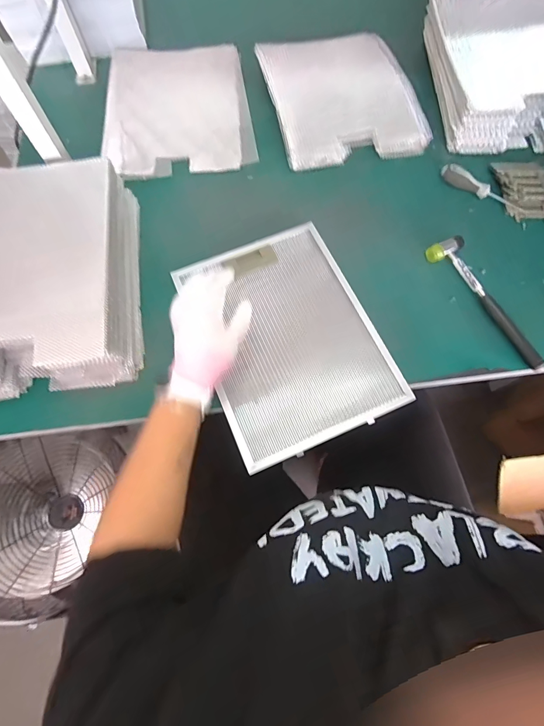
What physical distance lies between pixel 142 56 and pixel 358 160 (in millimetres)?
487

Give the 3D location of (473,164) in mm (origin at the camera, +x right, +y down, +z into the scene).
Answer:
(376, -373, 682)

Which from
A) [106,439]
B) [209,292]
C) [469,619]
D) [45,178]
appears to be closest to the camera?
[469,619]

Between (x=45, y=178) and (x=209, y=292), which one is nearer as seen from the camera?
(x=209, y=292)

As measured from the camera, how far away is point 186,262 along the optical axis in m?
0.743

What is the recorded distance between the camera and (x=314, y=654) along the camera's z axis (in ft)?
0.776

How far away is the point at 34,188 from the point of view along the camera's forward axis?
57.4 cm

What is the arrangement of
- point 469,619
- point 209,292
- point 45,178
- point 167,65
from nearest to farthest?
point 469,619 < point 209,292 < point 45,178 < point 167,65

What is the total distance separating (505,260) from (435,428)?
0.312 metres

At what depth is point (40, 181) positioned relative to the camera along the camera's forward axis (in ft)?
1.891

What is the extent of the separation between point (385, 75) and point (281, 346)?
592 millimetres

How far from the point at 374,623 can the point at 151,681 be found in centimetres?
14.4

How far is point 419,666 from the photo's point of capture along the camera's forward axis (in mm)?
230

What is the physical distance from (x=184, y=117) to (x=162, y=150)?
0.268 feet

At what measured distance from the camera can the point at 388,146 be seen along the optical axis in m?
0.675

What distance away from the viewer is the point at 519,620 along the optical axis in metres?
0.234

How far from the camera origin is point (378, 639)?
246mm

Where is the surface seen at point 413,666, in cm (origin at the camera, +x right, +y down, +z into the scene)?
(8.6, 18.4, 23.1)

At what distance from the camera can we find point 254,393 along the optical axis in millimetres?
533

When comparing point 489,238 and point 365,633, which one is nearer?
point 365,633

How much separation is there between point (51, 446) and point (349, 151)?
0.933m

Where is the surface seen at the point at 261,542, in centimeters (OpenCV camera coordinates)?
(-0.9, 15.6, 32.8)

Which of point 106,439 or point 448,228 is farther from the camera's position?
point 106,439
